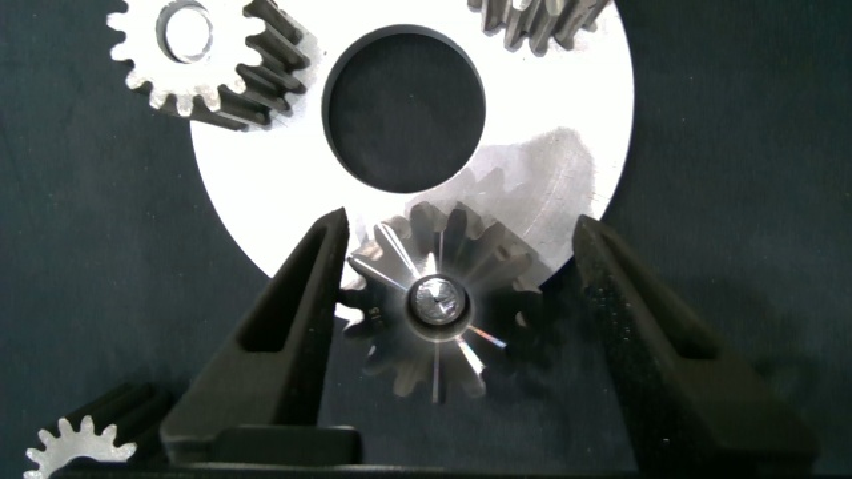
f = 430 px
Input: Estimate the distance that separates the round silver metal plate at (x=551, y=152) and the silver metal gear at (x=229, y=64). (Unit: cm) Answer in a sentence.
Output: distance from the round silver metal plate at (x=551, y=152) to the silver metal gear at (x=229, y=64) is roughly 9.5 centimetres
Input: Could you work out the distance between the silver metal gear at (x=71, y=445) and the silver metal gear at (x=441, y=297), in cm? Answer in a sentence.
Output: The distance from the silver metal gear at (x=71, y=445) to the silver metal gear at (x=441, y=297) is 12.7 centimetres.
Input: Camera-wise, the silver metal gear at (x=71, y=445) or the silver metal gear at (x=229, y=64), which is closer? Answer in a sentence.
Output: The silver metal gear at (x=71, y=445) and the silver metal gear at (x=229, y=64) differ in depth, and the closer of them is the silver metal gear at (x=229, y=64).
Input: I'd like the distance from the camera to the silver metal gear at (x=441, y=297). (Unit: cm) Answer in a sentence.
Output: The depth of the silver metal gear at (x=441, y=297) is 10.9 centimetres.
